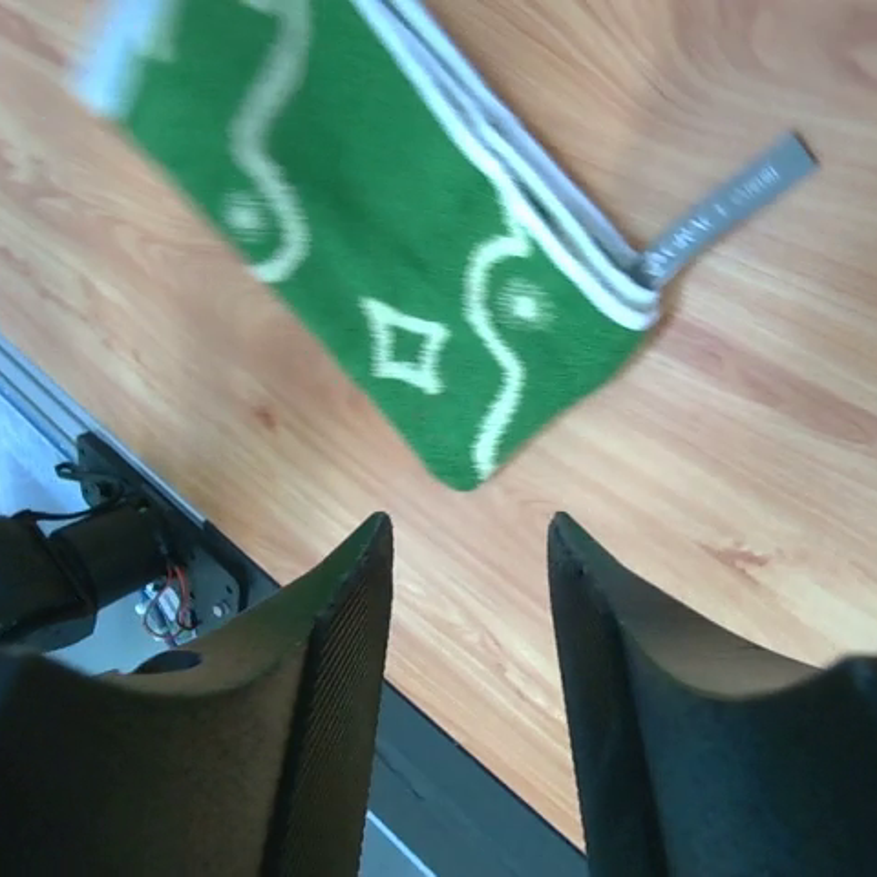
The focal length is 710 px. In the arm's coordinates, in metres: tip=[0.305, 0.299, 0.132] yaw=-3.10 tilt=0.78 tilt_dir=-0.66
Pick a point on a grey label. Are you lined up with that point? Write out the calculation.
Grey label: at (786, 163)
Going straight down, the gripper lands at: (689, 384)
Error right in the image ≈ 0.022 m
Error up in the image ≈ 0.071 m
Image right, in the arm's axes = (cos(yaw), sin(yaw)) = (cos(-3.10), sin(-3.10)) = (-0.999, -0.042)
Image up, in the arm's axes = (-sin(yaw), cos(yaw)) = (0.042, -0.999)
Move = error right × image right + error up × image up = 0.022 × (-0.999, -0.042) + 0.071 × (0.042, -0.999) = (-0.019, -0.072) m
New position = tip + move = (0.305, 0.299) + (-0.019, -0.072) = (0.286, 0.227) m
Length of the move = √((-0.019)² + (-0.072)²) = 0.074 m
Lined up (within 0.02 m)? 0.074 ≥ 0.02, so no
